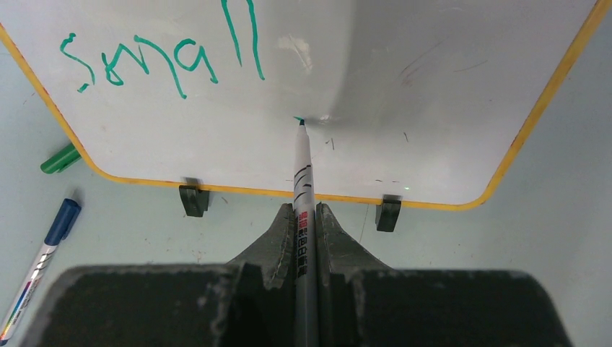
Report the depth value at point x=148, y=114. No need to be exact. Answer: That's 0.20 metres.
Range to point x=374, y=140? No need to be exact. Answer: 0.19 metres or so.
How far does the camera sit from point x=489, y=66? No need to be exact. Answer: 0.15 metres or so.
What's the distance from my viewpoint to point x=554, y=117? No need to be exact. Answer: 0.24 metres.
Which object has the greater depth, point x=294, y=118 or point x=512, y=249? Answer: Point x=512, y=249, I'd say.
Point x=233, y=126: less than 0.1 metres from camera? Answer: no
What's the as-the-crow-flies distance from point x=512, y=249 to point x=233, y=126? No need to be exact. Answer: About 0.23 metres.
